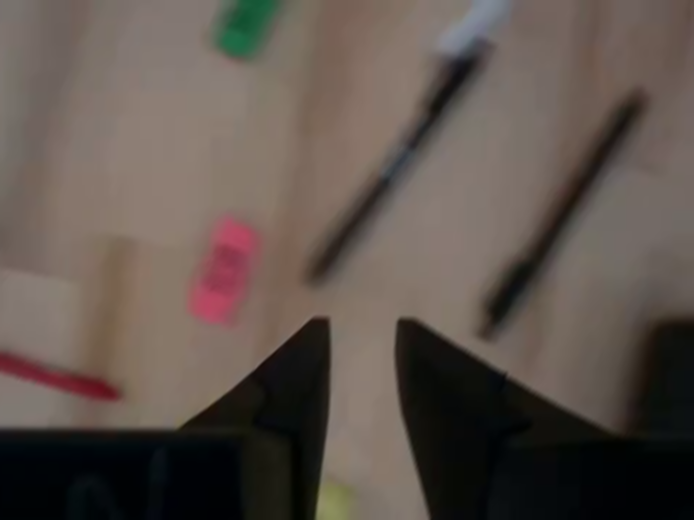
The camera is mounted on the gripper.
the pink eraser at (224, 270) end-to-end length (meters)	0.051
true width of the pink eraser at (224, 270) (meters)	0.024
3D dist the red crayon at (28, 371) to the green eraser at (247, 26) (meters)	0.198
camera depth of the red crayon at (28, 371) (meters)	0.226
